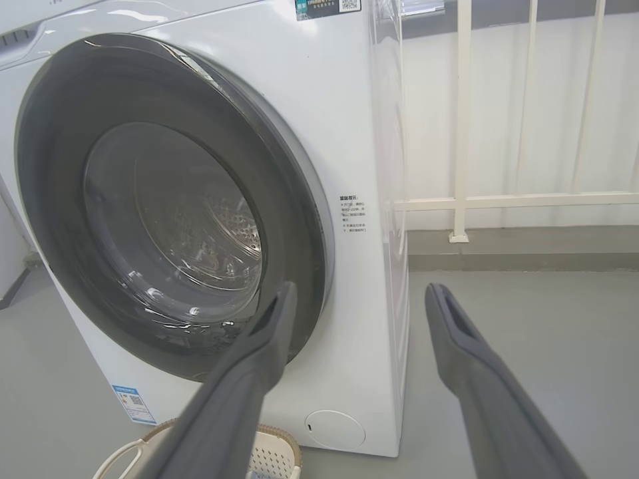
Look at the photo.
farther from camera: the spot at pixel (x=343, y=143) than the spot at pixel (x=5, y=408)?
No.
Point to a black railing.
Not in the image.
